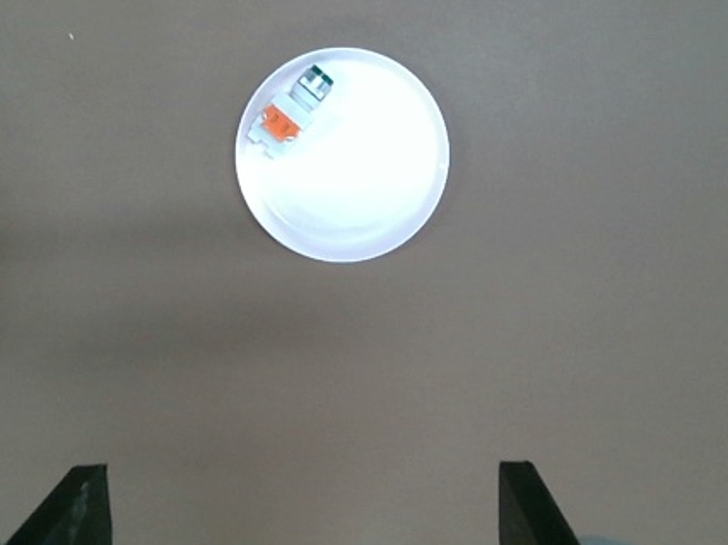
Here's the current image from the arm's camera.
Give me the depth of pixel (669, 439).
64.9 centimeters

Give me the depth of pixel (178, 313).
60.8 centimeters

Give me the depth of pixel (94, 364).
61.6 centimeters

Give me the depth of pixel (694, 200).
60.1 centimeters

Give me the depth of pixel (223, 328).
61.3 centimeters

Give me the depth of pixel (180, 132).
57.5 centimeters

